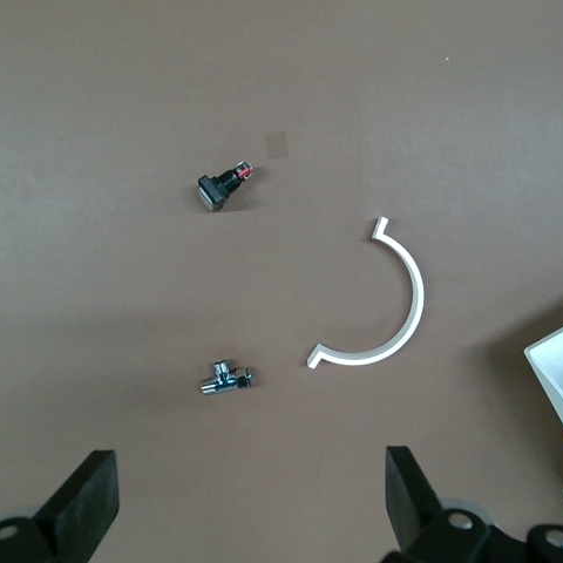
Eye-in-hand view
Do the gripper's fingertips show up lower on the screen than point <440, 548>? no
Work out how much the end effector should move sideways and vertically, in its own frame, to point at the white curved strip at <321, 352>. right by 2.2 in; down by 1.9 in
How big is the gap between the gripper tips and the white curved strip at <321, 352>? 14.7 in
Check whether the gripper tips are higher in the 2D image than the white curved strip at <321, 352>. no
